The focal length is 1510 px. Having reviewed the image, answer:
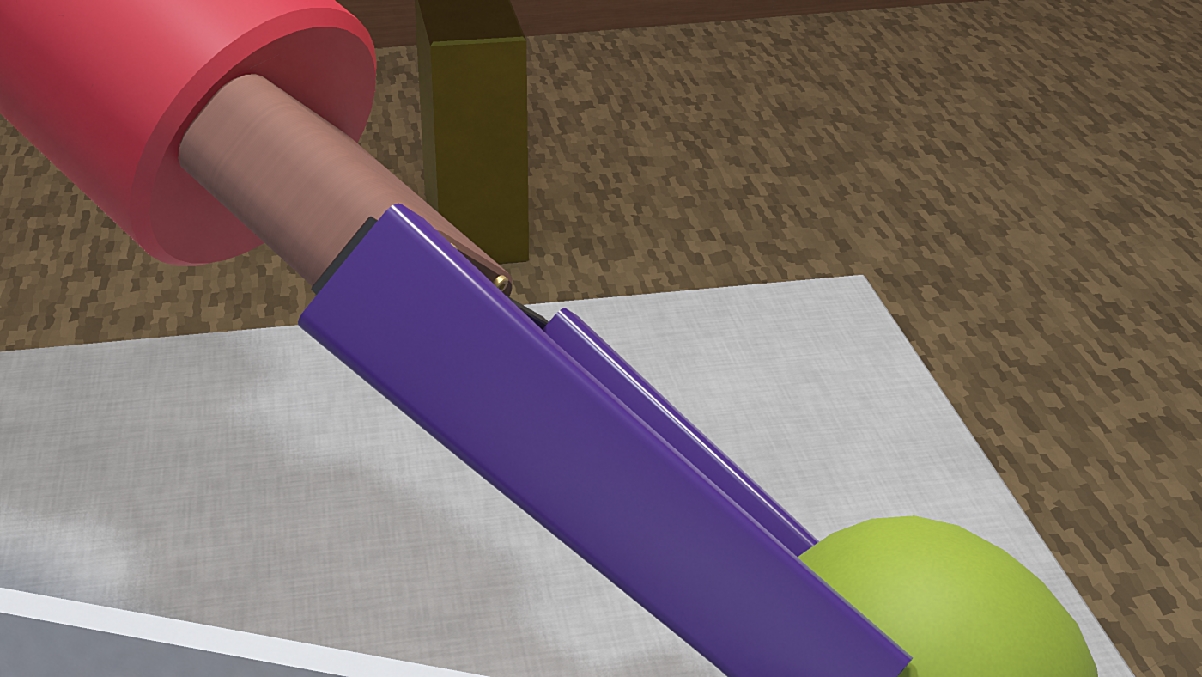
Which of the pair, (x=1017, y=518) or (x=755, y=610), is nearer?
(x=755, y=610)

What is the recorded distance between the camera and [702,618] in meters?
0.261

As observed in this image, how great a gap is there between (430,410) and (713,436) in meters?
0.322

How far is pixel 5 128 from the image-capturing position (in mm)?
2433

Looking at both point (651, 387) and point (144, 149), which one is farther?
point (651, 387)

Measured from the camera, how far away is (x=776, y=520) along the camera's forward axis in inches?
13.56

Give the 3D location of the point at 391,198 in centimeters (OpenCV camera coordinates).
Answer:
(-4.3, -2.9, 31.0)

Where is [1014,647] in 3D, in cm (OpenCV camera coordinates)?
(7.3, 5.4, 26.6)

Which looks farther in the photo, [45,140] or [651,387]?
[651,387]

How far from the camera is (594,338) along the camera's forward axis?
1.219 ft

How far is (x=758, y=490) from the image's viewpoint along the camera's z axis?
34.9 centimetres

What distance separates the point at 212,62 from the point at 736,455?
301 mm

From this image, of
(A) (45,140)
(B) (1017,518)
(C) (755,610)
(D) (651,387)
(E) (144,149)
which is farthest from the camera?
(B) (1017,518)

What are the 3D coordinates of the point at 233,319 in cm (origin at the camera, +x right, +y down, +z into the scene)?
(-47.8, -2.5, 196.0)

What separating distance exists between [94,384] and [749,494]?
34.6 centimetres

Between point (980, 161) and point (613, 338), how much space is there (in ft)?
6.137

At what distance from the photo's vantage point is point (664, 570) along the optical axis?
26.1 cm

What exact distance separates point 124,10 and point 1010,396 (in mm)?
1637

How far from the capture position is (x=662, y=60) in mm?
2715

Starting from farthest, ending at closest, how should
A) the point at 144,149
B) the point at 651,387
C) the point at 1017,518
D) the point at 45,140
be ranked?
1. the point at 1017,518
2. the point at 651,387
3. the point at 45,140
4. the point at 144,149

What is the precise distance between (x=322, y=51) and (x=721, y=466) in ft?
0.434

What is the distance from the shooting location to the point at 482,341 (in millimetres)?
265

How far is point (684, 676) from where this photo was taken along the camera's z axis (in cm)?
47.2
